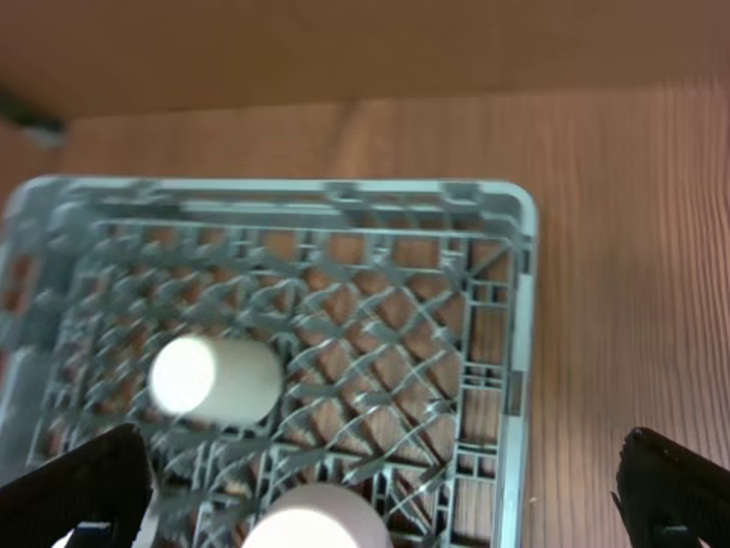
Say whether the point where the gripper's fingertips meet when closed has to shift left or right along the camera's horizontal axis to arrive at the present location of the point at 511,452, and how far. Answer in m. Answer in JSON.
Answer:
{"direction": "right", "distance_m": 0.092}

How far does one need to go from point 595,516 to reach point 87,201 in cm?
55.4

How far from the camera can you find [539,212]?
448mm

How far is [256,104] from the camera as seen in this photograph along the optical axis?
1.828 ft

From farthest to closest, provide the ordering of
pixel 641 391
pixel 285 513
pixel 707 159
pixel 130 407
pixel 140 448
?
pixel 130 407 → pixel 707 159 → pixel 641 391 → pixel 285 513 → pixel 140 448

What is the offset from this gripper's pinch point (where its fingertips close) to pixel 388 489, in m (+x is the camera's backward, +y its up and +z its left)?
(-0.309, -0.142, -0.017)

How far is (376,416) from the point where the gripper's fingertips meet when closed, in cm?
35.8

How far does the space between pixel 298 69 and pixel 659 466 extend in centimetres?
48.3

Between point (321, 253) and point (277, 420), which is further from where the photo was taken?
point (321, 253)

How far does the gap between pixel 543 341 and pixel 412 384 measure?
120mm

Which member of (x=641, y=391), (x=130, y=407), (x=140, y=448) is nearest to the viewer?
(x=140, y=448)

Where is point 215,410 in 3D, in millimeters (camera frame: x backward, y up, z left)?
(-378, -103, 113)

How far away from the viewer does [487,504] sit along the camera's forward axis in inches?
15.54

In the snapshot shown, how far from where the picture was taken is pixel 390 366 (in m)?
0.45

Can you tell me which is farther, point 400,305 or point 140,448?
point 400,305

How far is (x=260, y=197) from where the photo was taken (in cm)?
43.5

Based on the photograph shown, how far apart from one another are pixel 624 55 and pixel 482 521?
409mm

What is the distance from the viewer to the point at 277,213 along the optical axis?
46.8 centimetres

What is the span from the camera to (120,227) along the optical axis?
1.821 ft

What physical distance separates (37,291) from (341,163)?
0.34m

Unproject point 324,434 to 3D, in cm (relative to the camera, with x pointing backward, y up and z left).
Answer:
(-44.8, -14.5, 3.6)

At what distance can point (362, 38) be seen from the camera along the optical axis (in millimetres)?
434

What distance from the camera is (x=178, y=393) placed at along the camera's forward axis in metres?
0.37

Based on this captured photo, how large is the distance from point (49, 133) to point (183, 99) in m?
0.21

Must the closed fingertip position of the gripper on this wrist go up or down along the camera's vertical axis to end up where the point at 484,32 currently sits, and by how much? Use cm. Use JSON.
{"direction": "up", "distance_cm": 23.7}

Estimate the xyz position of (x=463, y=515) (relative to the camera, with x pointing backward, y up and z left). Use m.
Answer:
(-0.398, -0.196, -0.080)

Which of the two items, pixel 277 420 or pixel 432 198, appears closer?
pixel 432 198
